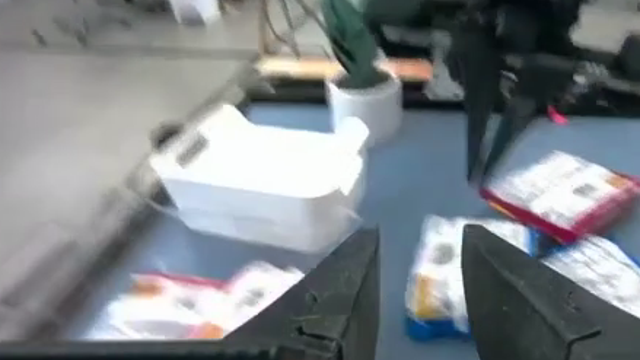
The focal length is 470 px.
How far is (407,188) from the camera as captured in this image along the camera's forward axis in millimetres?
545

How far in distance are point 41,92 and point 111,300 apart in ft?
10.30

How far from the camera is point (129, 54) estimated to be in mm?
3526

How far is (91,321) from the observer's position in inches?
17.73

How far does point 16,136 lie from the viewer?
268.4cm

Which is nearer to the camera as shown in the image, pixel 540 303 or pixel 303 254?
pixel 540 303

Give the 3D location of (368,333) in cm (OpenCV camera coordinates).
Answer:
(0.8, 2.6, 8.1)

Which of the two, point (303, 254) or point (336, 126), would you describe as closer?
point (303, 254)

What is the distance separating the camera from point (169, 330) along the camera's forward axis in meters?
0.38

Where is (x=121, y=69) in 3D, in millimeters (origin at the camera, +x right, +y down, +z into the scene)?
(-1318, -750, 3327)

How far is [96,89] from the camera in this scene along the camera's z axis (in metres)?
3.09

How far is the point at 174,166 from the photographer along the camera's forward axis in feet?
1.68

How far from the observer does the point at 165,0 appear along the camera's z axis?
4.28 metres

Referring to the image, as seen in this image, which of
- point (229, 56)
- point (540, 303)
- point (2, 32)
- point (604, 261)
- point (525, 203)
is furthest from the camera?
point (2, 32)

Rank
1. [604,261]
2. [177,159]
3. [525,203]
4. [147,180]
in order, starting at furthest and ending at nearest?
[147,180] > [177,159] > [525,203] > [604,261]

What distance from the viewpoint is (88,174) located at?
2.29 metres

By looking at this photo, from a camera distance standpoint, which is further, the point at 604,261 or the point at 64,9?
the point at 64,9

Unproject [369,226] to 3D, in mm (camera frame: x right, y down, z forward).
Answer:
(54, 49, 500)

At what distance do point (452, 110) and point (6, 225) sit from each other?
6.585ft

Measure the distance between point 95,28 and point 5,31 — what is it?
842mm

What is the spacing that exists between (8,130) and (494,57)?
3.06 meters

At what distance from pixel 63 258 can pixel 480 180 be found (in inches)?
14.15

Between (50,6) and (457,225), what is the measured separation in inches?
214.34
